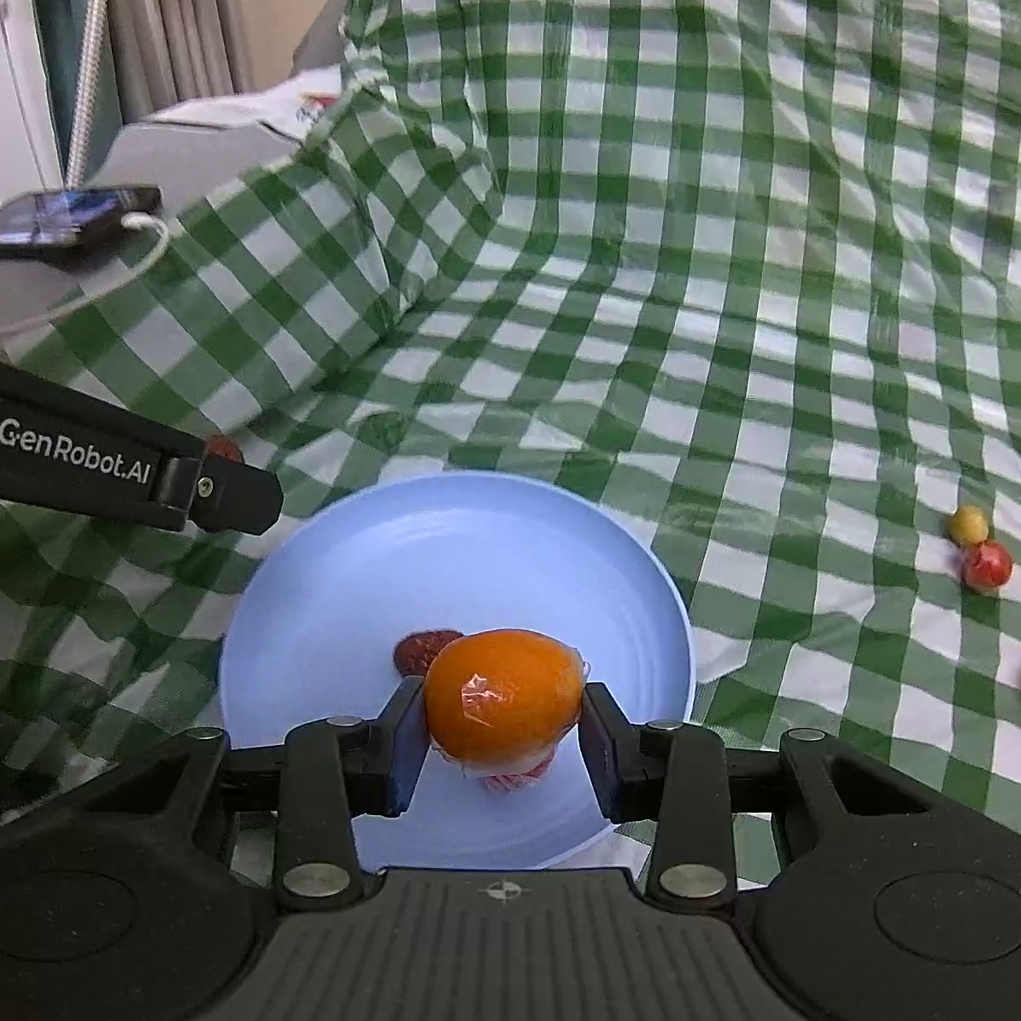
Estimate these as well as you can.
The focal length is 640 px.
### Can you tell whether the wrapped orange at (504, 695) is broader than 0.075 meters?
No.

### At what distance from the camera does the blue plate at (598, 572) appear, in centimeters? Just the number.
29.9

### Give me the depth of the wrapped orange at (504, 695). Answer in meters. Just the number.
0.126

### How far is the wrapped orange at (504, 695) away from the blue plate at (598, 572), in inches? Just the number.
7.0

